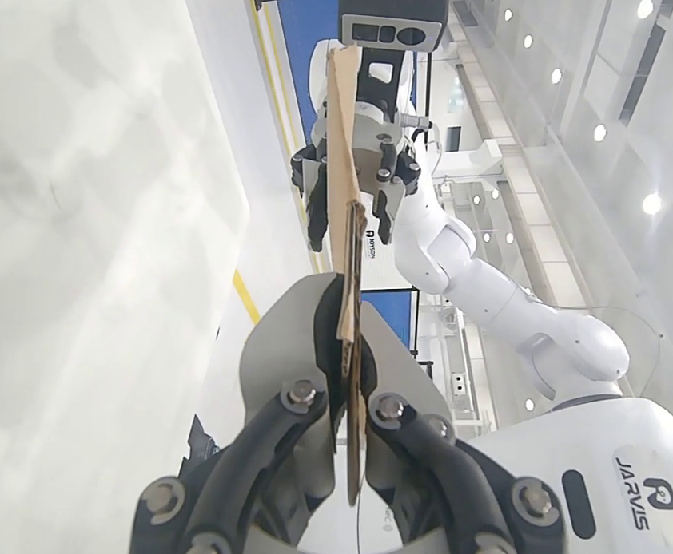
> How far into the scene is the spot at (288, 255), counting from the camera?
The spot at (288, 255) sits about 129.0 inches away.
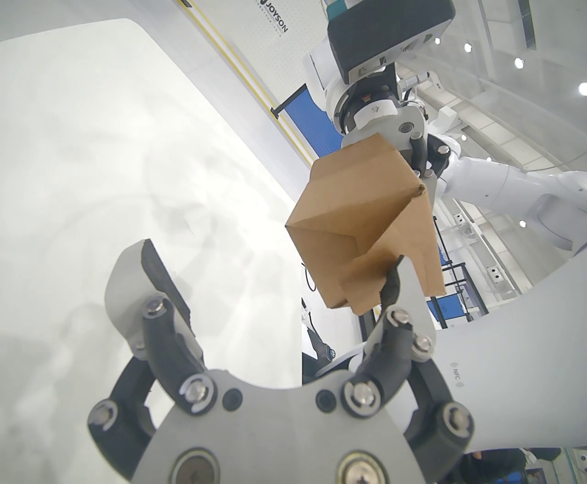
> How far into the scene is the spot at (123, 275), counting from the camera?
The spot at (123, 275) sits about 3.2 inches away.
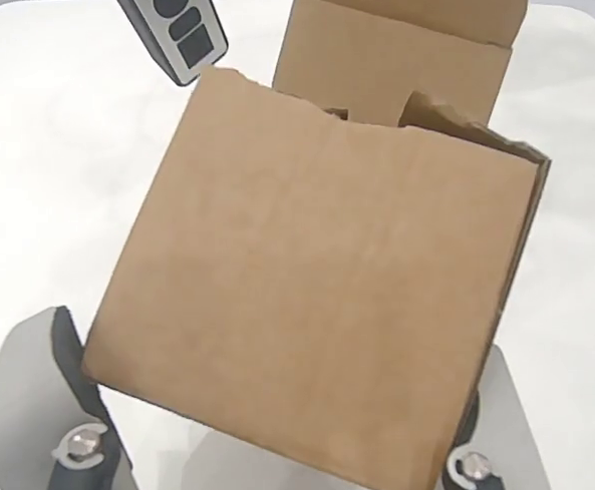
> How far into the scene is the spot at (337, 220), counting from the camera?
The spot at (337, 220) sits about 4.1 inches away.
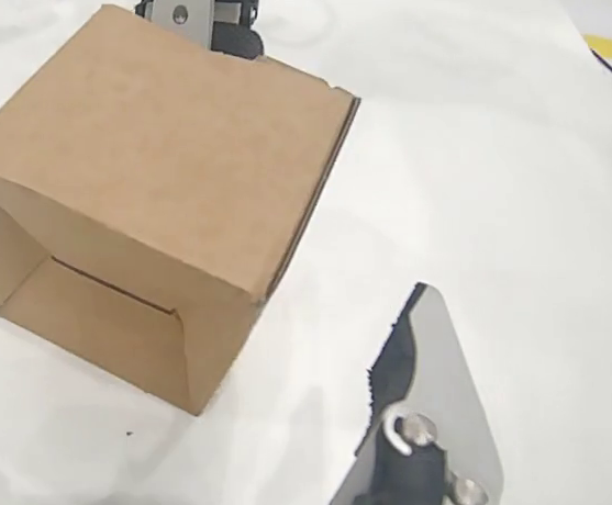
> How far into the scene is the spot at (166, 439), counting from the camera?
The spot at (166, 439) sits about 6.4 inches away.
